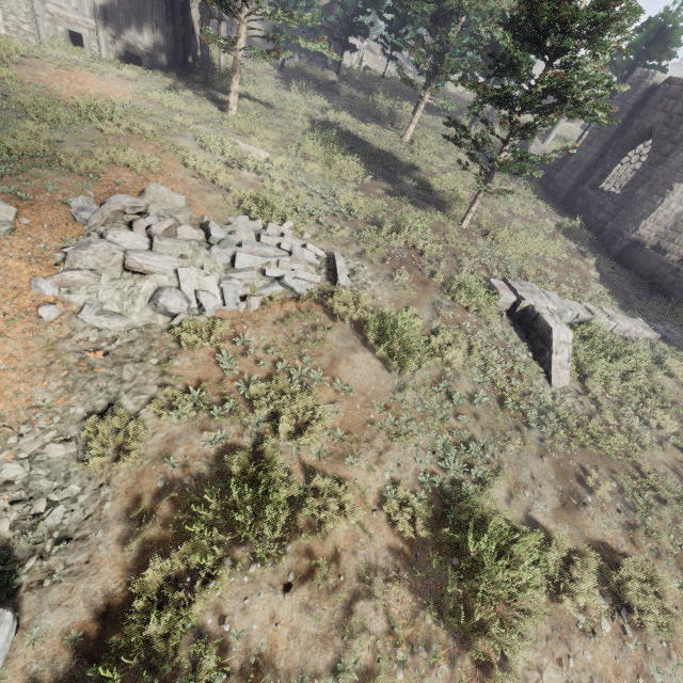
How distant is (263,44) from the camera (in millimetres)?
45938

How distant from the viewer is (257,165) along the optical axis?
11.6 metres

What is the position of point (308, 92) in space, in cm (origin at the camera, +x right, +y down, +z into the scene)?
(-201, -1540, 2111)

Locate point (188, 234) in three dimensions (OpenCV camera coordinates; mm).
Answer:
(-3355, -2349, 7480)

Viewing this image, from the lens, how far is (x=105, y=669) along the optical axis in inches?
134

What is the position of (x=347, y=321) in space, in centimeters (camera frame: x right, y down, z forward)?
(13, -43, 747)

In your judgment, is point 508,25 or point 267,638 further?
point 508,25

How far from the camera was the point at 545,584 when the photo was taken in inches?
199

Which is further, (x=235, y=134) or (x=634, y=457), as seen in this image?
(x=235, y=134)

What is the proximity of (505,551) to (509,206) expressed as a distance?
15326mm

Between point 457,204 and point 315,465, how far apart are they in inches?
485

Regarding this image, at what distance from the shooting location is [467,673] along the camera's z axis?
14.1 feet

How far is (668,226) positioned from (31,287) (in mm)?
23796

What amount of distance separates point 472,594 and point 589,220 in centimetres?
1982

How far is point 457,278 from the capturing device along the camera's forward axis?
31.7 ft

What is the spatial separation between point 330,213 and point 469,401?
24.3 ft

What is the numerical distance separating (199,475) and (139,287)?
3657 mm

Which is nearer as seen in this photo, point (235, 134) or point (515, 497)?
point (515, 497)

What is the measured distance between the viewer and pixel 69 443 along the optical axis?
464 centimetres

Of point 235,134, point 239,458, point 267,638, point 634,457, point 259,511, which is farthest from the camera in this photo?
point 235,134

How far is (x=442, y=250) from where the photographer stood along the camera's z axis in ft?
36.8

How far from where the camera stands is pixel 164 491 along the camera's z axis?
15.1ft

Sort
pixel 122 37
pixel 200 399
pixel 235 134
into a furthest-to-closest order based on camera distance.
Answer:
pixel 122 37 → pixel 235 134 → pixel 200 399
